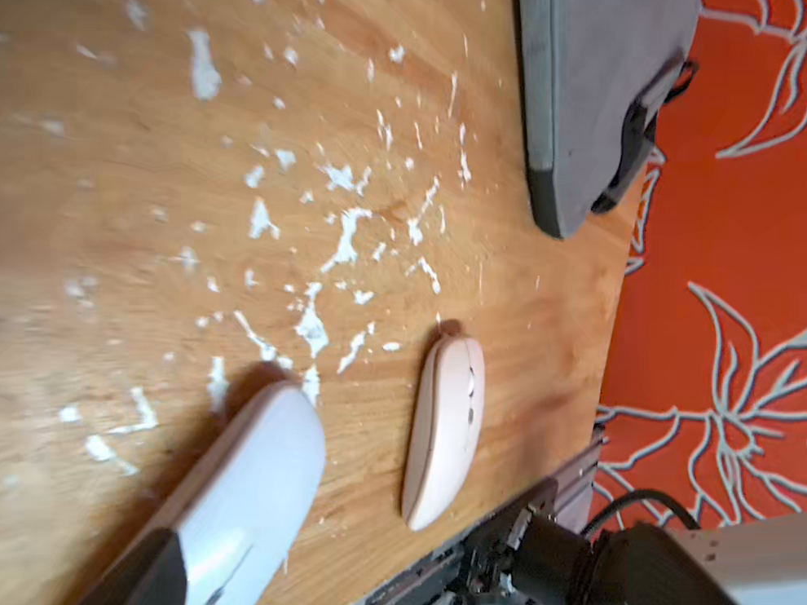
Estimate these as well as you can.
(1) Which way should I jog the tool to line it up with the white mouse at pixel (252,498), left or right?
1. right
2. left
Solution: 2.
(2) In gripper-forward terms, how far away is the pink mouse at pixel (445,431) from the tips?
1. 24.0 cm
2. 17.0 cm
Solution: 2.
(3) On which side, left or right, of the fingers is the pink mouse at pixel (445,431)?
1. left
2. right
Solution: 2.
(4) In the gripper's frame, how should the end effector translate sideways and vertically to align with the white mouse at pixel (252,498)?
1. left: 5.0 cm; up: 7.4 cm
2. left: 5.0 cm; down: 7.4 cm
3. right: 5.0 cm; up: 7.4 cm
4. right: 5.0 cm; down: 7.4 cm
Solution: 2.
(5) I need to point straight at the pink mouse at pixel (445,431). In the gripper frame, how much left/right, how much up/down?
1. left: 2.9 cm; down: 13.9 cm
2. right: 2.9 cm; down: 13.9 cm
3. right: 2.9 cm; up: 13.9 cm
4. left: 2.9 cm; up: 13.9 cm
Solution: 2.
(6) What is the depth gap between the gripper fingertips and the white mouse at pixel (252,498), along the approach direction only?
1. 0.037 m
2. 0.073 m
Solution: 2.
